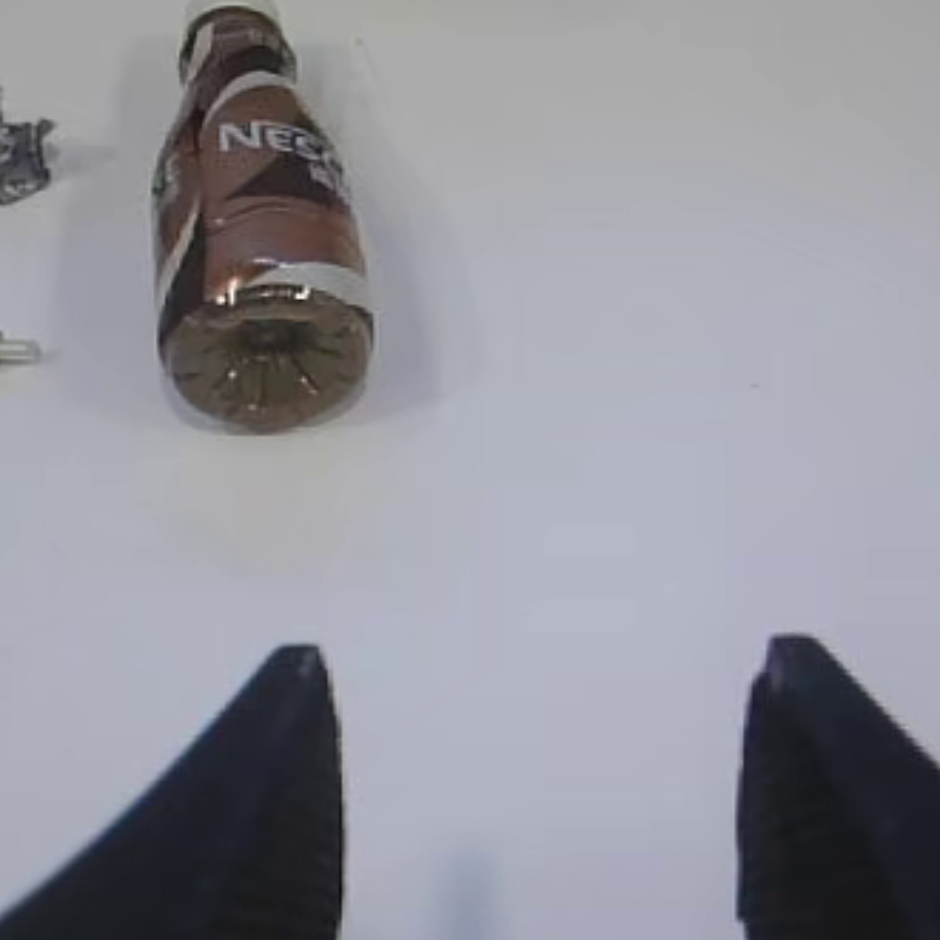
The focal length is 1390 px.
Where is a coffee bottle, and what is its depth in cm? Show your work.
Pixel: (263, 269)
Opposite edges: (154, 213), (347, 204)
Size in the image = √((347 - 154)² + (213 - 204)²) = 193 px
Real size ≈ 5.4 cm
Depth = focal length × real size / size in the image = 1390 × 5.4 / 193 = 38.9 cm
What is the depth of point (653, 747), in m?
0.350
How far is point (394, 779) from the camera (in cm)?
34.1
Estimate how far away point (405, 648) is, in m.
0.363
